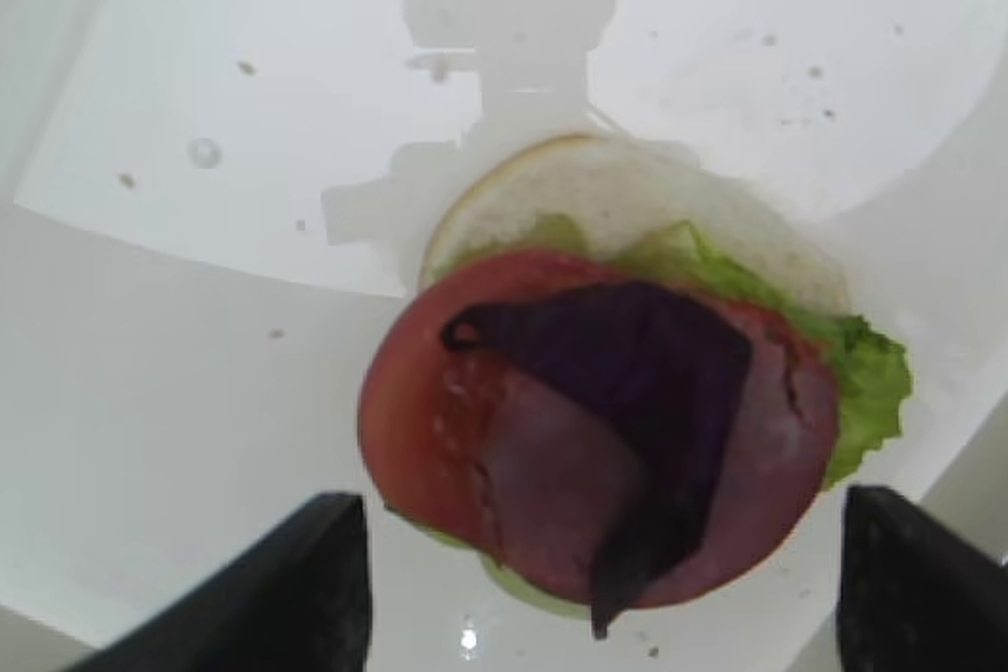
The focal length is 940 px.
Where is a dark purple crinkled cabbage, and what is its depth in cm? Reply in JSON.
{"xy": [649, 360], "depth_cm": 15.0}
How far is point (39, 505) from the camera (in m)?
0.205
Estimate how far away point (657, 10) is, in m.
0.181
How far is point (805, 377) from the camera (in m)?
0.162
